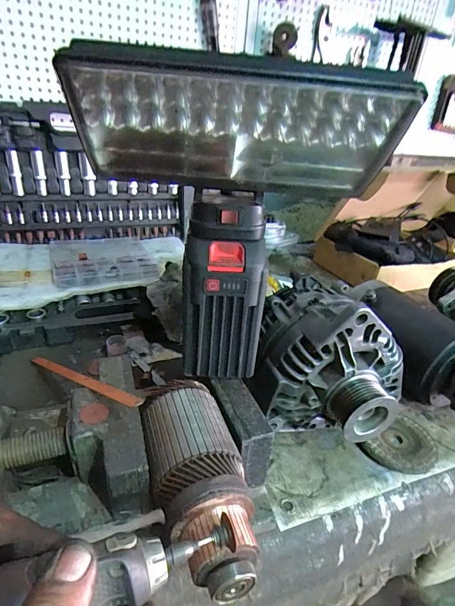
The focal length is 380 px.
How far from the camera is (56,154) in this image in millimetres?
702

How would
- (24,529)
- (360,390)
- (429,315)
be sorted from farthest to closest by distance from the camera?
1. (429,315)
2. (360,390)
3. (24,529)

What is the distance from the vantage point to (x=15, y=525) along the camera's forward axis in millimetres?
217

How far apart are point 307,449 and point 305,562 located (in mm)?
112

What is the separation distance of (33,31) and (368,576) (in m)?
0.910

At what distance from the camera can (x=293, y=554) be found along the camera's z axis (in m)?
0.353

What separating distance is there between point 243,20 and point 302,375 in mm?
756

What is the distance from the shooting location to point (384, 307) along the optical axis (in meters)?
0.561

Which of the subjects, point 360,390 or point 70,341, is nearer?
point 360,390

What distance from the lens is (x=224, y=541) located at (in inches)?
9.19

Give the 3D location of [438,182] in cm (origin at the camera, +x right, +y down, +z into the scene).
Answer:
(50.9, -29.1, 91.6)

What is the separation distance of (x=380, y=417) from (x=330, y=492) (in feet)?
0.309

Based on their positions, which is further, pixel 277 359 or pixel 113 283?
pixel 113 283

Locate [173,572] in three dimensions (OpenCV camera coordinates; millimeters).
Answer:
(-45, 225, 316)

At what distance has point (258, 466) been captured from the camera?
0.348 metres

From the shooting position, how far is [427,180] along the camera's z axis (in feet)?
2.955

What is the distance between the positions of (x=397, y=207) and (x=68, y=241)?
2.612 ft

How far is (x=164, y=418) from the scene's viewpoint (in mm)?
321

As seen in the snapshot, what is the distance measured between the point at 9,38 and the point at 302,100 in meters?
0.617

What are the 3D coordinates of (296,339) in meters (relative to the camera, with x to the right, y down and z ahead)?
(0.074, 0.039, 0.406)

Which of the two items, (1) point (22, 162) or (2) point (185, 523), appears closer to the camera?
(2) point (185, 523)

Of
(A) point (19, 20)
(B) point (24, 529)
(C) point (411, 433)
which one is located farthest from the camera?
(A) point (19, 20)

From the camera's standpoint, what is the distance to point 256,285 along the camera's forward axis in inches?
13.03
